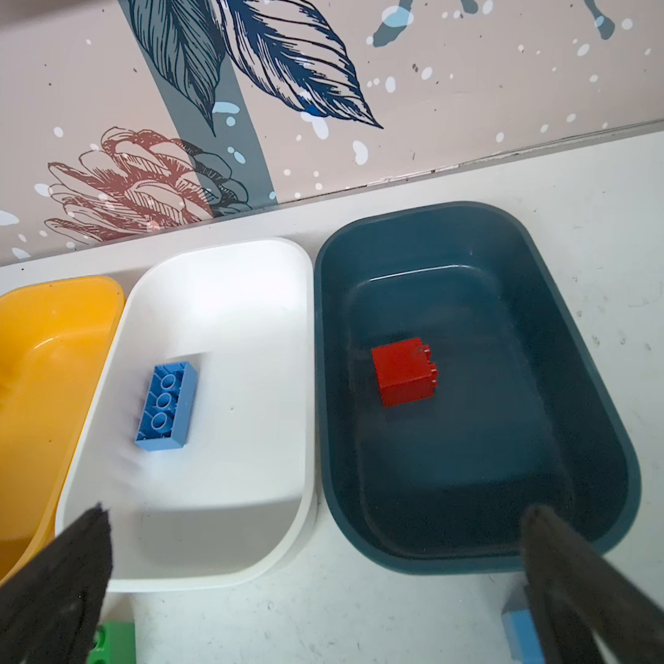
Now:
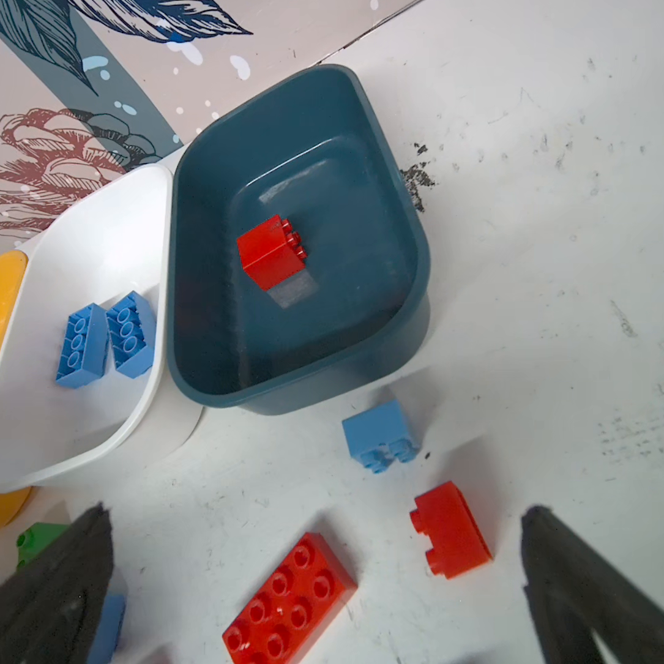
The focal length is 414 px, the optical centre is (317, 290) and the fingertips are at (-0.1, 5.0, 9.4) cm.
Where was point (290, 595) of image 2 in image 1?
out of view
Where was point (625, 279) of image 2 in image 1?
out of view
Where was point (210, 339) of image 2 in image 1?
[339, 454]
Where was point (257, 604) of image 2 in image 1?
out of view
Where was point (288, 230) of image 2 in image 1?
[428, 356]
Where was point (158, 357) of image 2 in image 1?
[311, 479]
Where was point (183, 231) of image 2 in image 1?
[325, 327]
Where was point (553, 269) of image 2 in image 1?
out of view
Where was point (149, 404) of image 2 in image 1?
[298, 533]
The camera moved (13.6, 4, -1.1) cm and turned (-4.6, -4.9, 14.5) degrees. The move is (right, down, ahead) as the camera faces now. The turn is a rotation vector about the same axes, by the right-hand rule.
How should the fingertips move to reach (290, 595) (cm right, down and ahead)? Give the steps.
In image 1: out of view, so can't triangulate
Estimated depth ~ 20.4 cm
Right of the camera ~ -1.3 cm
Down from the camera ~ 14.1 cm
Offset = (right, down, depth) - fingertips = (-1.3, 14.1, 20.4) - (-0.1, 5.0, 9.4) = (-1.2, 9.1, 11.0) cm
Would the fingertips close on that exact spot? no
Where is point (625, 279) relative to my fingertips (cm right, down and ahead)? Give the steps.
In image 1: out of view, so can't triangulate
Estimated depth ~ 22.4 cm
Right of the camera = (x - centre x) * depth / focal length = (625 - 317) * 22.4 / 414 = 16.7 cm
Down from the camera = (y - centre y) * depth / focal length = (279 - 290) * 22.4 / 414 = -0.6 cm
Offset = (right, down, depth) - fingertips = (16.7, -0.6, 22.4) - (-0.1, 5.0, 9.4) = (16.8, -5.6, 13.0) cm
Would the fingertips close on that exact spot? no
